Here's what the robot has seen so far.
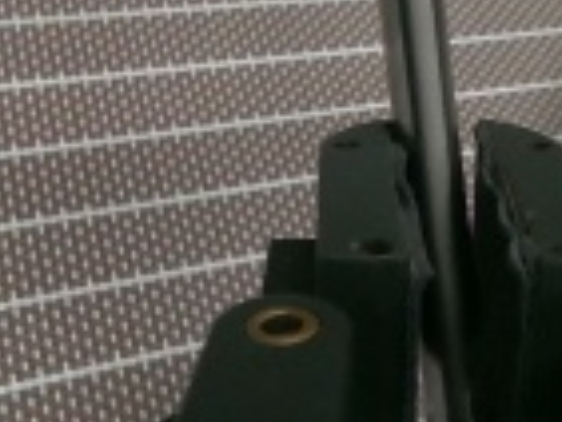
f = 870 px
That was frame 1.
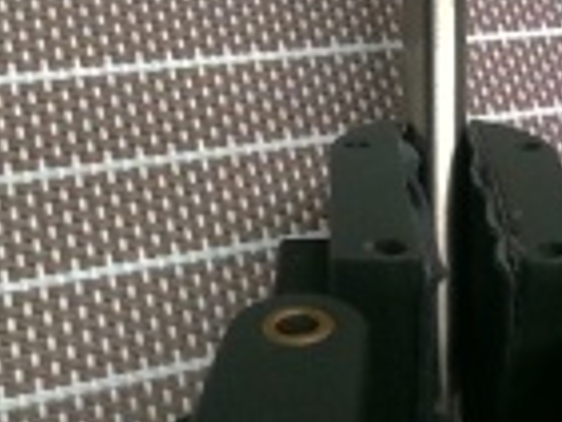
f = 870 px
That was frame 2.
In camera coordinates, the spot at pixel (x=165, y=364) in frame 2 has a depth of 10.4 centimeters.
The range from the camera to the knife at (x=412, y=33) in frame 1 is 9.8 centimeters.
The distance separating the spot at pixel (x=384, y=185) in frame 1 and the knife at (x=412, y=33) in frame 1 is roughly 1.9 centimeters.
